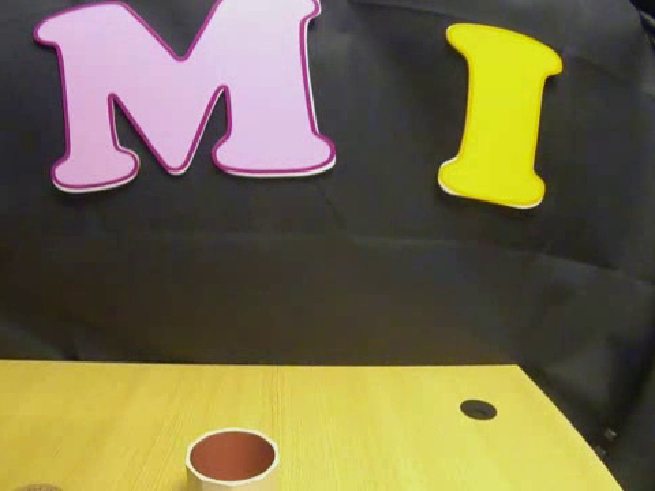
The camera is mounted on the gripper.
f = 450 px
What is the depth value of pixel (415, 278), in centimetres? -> Its depth is about 60.4cm.
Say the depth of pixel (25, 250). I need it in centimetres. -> Roughly 52.3cm.
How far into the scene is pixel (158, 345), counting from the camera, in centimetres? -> 60.8cm from the camera.
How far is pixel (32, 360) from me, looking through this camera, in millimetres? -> Approximately 615mm.
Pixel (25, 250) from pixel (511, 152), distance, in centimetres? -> About 69.4cm, straight-line.
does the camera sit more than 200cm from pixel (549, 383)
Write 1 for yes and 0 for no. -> 0
